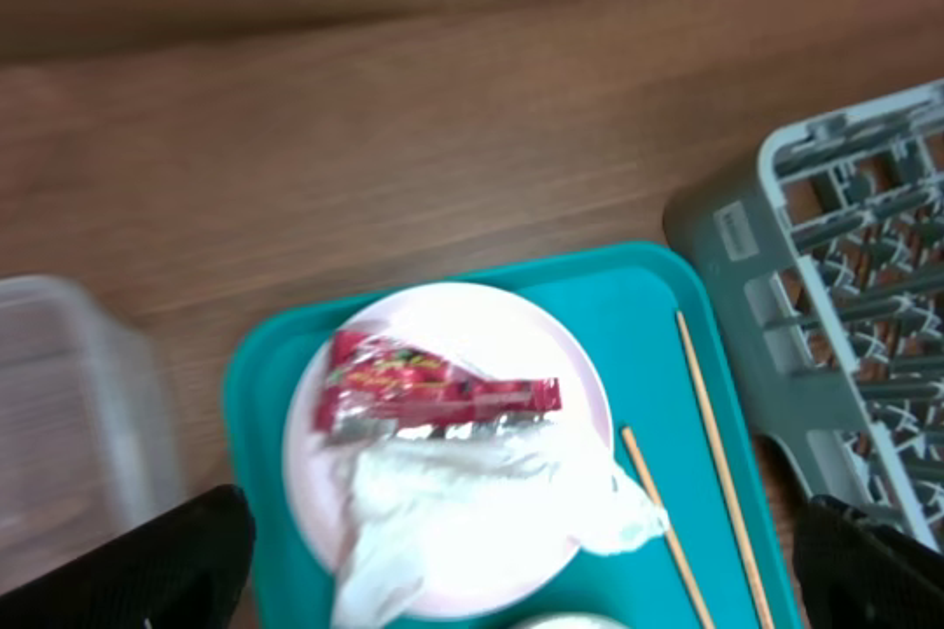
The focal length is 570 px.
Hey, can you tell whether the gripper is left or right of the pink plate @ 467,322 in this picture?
right

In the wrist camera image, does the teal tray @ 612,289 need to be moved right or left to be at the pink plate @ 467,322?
left

